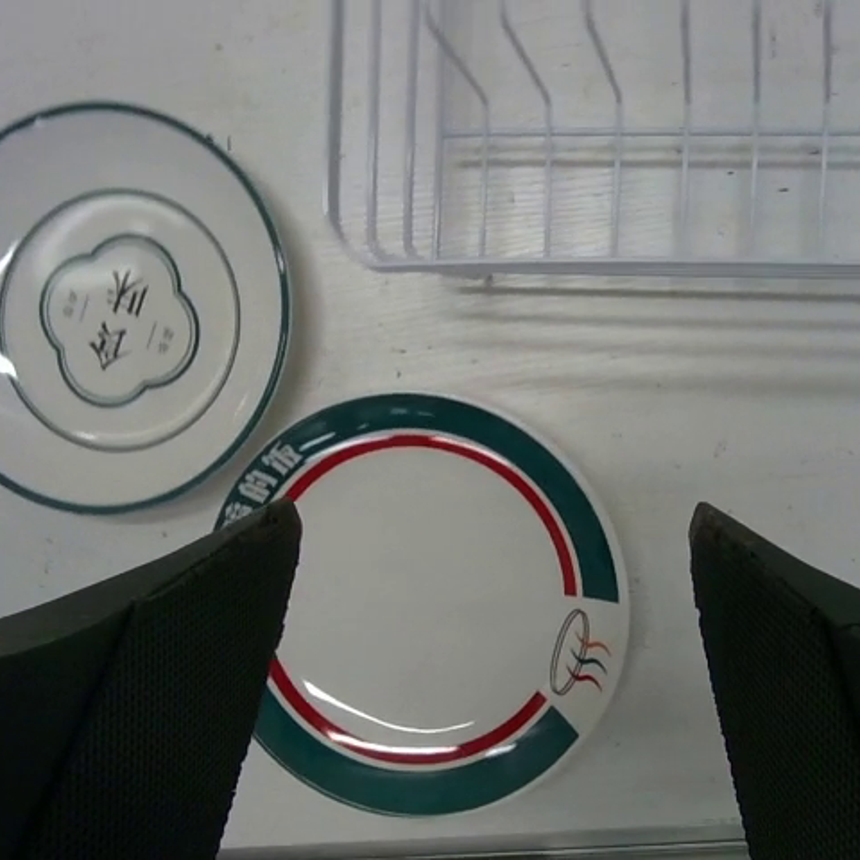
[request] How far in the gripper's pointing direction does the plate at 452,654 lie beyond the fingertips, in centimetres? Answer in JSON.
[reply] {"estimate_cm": 5}
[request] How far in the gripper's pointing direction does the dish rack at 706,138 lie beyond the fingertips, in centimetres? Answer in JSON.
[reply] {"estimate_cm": 24}
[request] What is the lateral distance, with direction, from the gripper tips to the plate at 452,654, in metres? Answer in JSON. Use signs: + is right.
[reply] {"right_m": -0.03}
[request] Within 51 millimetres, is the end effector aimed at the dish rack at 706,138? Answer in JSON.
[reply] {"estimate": false}
